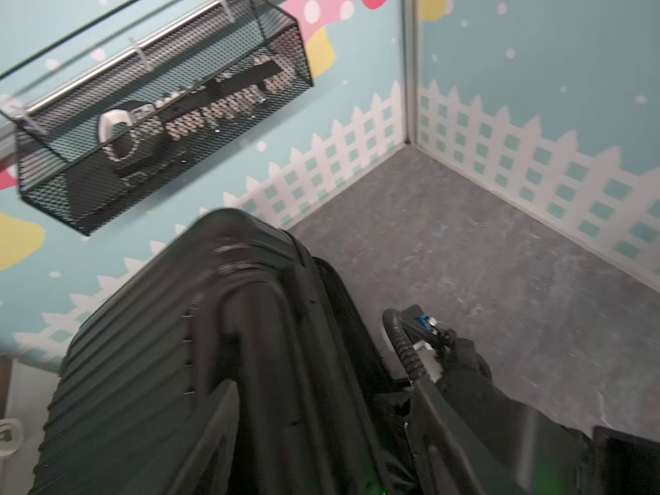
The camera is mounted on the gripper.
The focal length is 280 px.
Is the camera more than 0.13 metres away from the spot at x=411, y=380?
Yep.
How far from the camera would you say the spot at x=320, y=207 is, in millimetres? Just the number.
712
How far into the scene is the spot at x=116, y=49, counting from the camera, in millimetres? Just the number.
387
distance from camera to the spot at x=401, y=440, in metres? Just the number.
0.260
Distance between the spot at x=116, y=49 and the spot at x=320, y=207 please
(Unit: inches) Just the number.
18.4
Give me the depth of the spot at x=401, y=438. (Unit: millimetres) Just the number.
263
